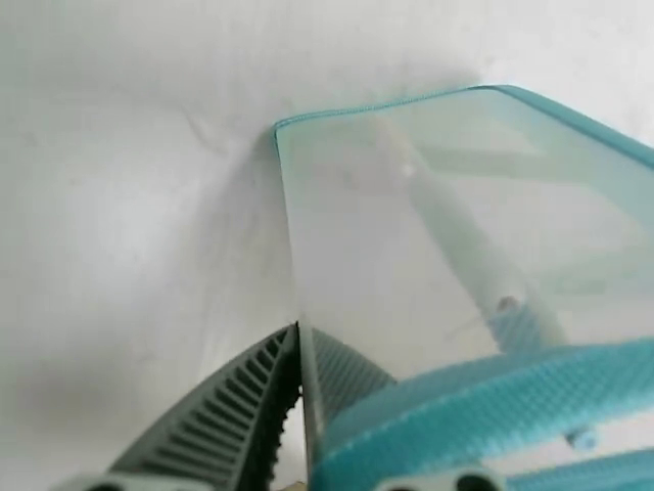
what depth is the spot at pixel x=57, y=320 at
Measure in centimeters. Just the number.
26.8
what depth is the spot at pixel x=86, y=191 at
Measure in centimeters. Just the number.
25.3
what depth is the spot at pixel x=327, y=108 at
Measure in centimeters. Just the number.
24.5
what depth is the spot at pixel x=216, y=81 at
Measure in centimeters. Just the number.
24.1
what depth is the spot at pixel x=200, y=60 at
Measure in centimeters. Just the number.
23.9
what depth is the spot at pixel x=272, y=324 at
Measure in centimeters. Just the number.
26.7
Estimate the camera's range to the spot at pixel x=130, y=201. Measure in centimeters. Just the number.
25.4
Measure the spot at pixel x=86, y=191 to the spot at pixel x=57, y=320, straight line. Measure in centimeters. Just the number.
7.8
